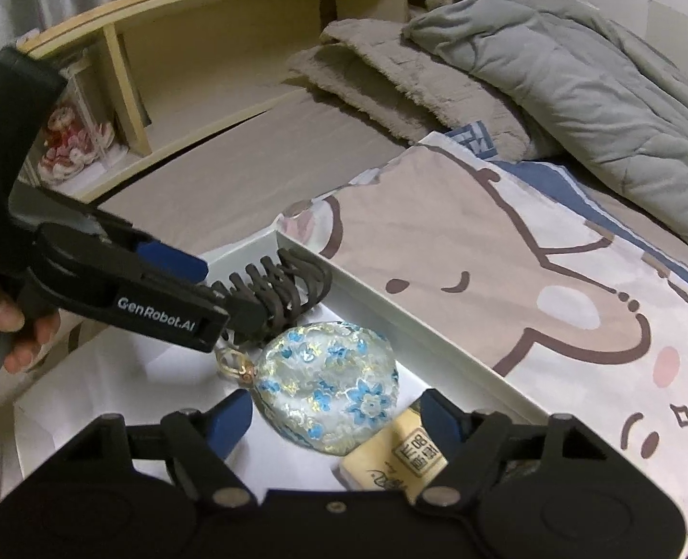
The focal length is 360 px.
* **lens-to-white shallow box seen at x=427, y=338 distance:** 22.2 centimetres
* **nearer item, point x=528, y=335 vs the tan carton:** The tan carton
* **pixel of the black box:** Not found
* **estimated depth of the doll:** 46.4 centimetres
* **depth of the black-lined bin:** Not in the image
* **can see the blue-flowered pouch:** True
